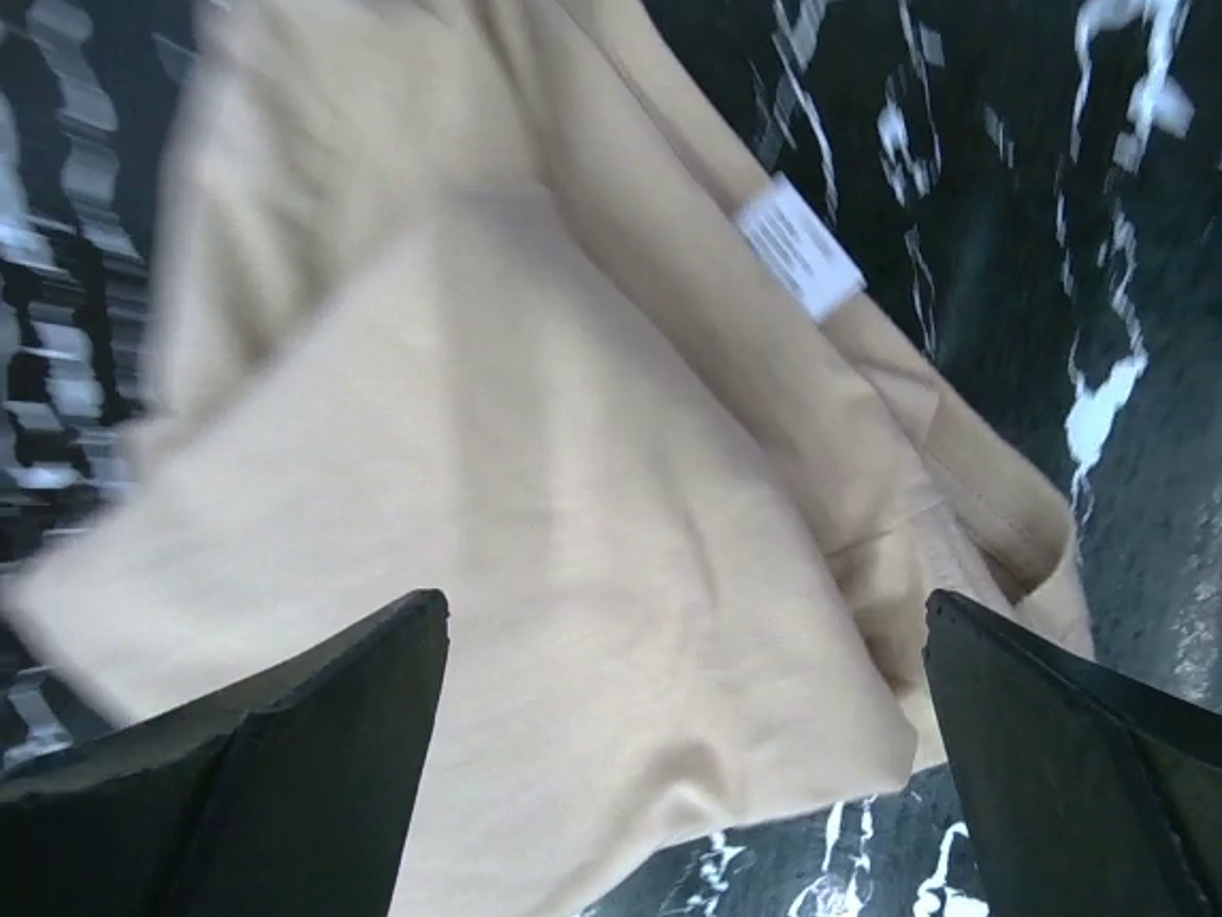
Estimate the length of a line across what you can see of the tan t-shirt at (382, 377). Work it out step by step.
Actual size ~ 24.7 cm
Edges: (175, 131), (758, 822)
Size in the image = sqrt((758 - 175)**2 + (822 - 131)**2) = 904 px
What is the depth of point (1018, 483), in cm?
21.3
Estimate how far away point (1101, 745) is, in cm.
8.6
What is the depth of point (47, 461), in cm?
27.4
